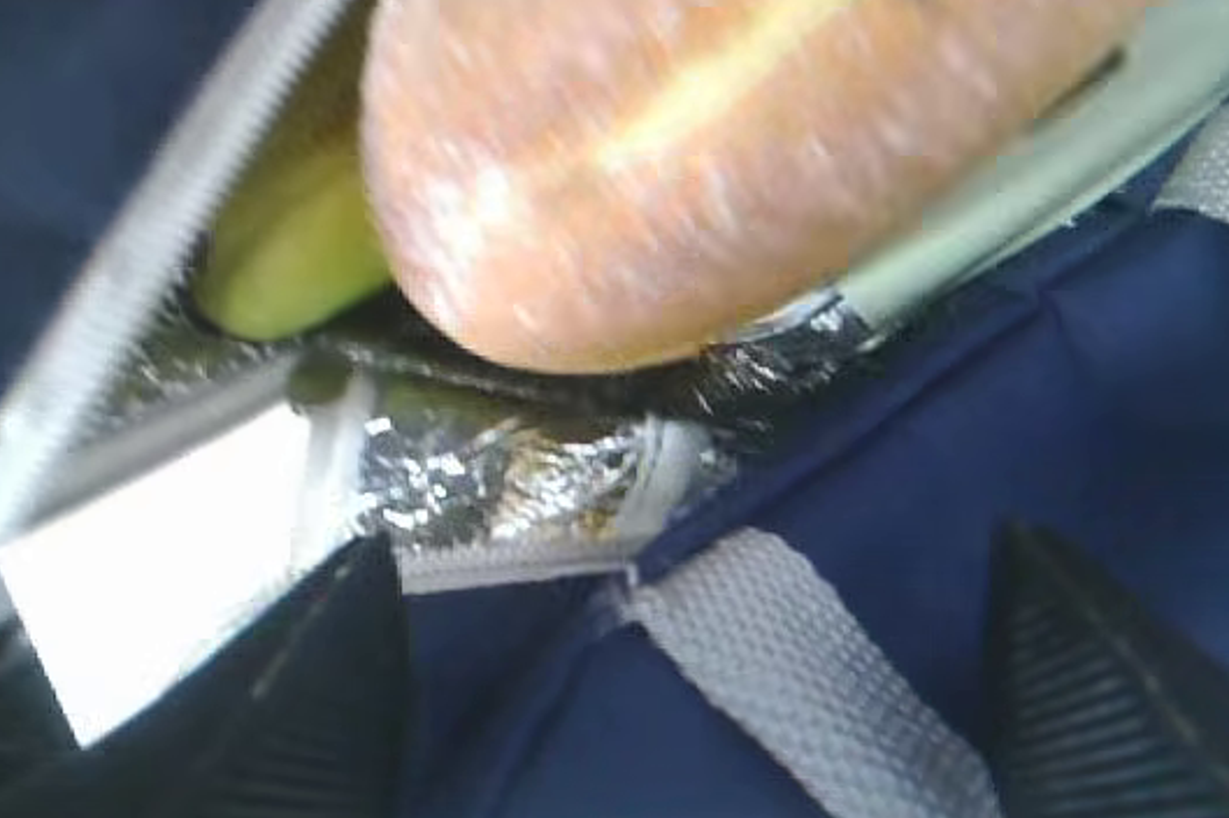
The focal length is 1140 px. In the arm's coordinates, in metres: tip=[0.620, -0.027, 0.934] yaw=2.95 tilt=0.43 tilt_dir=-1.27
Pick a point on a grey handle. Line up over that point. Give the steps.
Grey handle: at (814, 721)
Where the gripper would land: (693, 612)
Gap right in the image ≈ 0.014 m
Gap up in the image ≈ -0.008 m
Image right, in the arm's axes = (cos(yaw), sin(yaw)) = (cos(2.95), sin(2.95)) = (-0.982, 0.190)
Image up, in the arm's axes = (-sin(yaw), cos(yaw)) = (-0.190, -0.982)
Move = gap right × image right + gap up × image up = 0.014 × (-0.982, 0.190) + (-0.008) × (-0.190, -0.982) = (-0.012, 0.011) m
Goal = tip + move = (0.620, -0.027) + (-0.012, 0.011) = (0.608, -0.016) m
Distance to move = √((-0.012)² + 0.011²) = 0.016 m
Lined up before the move (within 0.02 m)? 0.016 < 0.02, so yes
